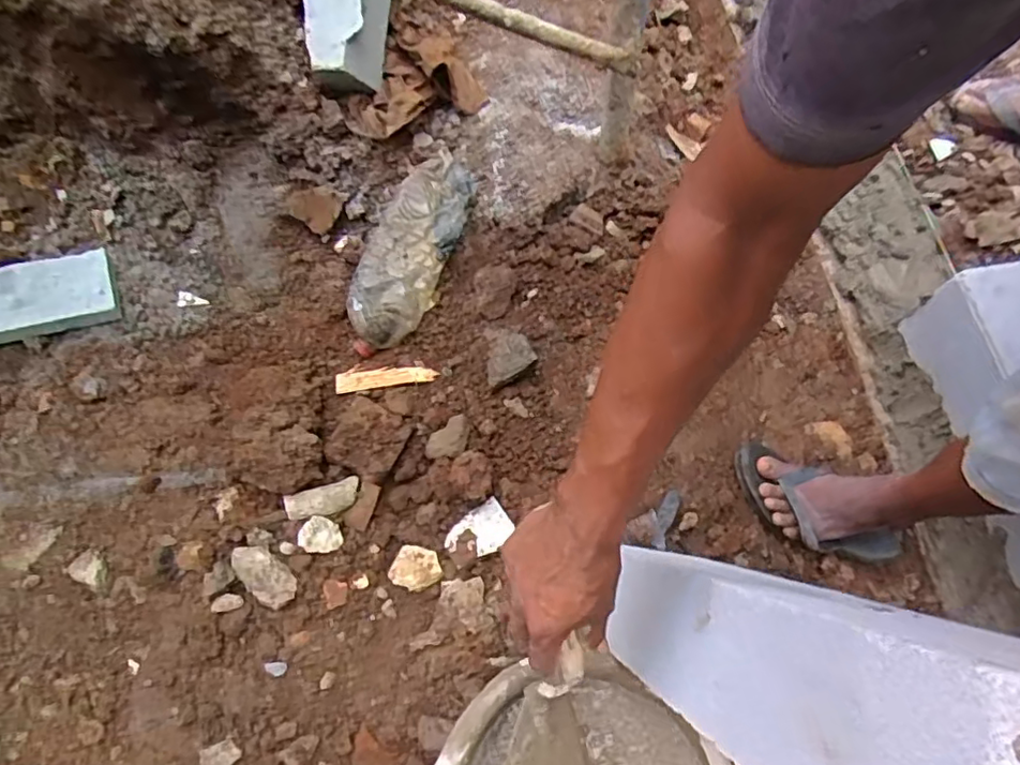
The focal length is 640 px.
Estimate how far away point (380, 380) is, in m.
0.90
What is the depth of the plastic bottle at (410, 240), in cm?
93.8
